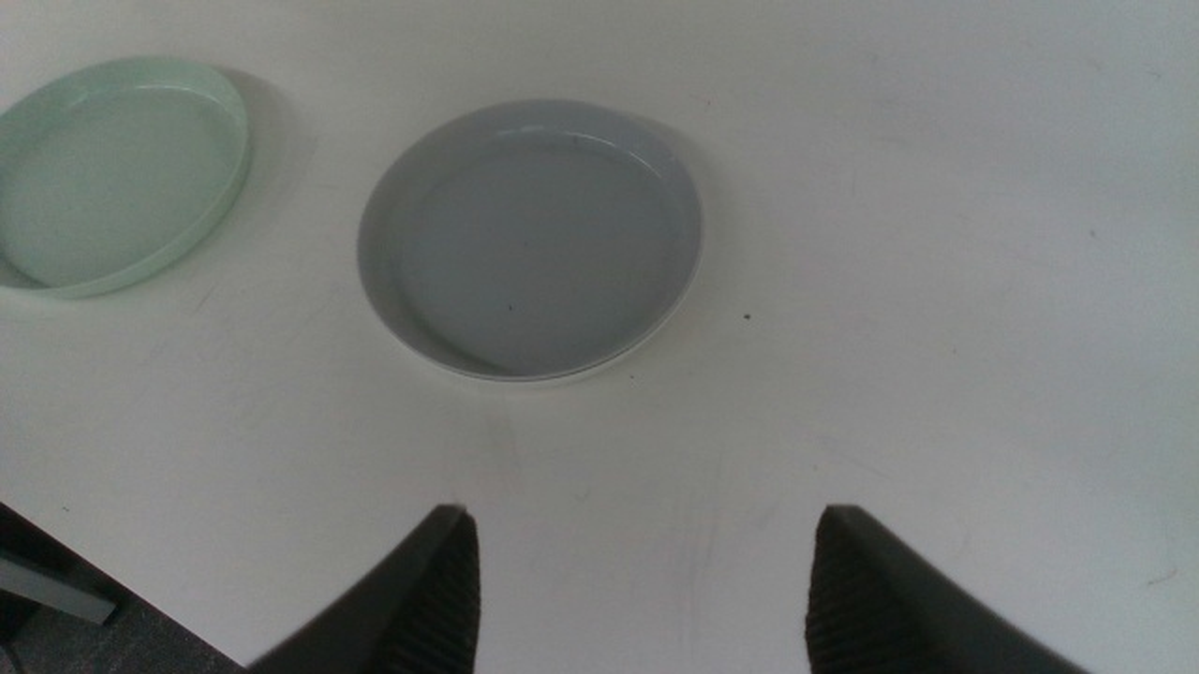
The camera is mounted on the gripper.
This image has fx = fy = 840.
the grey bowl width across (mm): 183
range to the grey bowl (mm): 465
